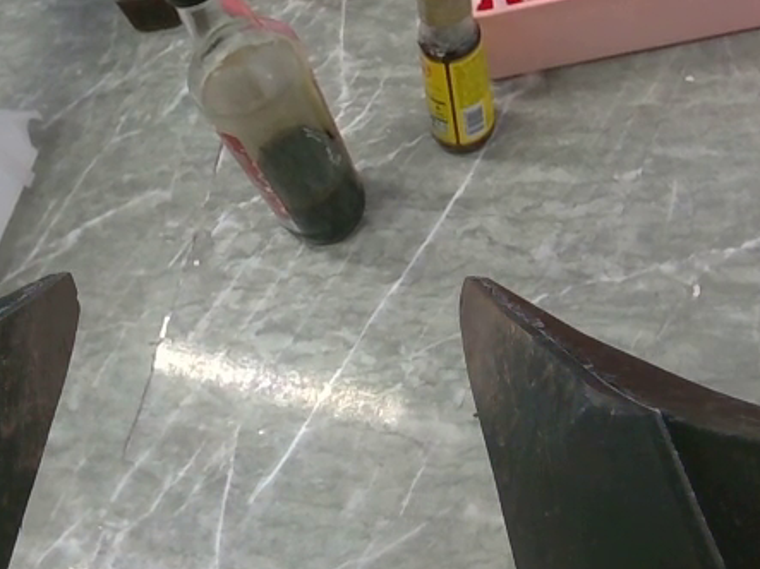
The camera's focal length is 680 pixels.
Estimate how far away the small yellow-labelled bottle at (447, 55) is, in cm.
39.7
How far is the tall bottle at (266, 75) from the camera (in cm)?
35.2
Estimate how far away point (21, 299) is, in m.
0.123
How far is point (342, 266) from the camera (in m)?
0.470
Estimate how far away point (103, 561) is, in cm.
43.0
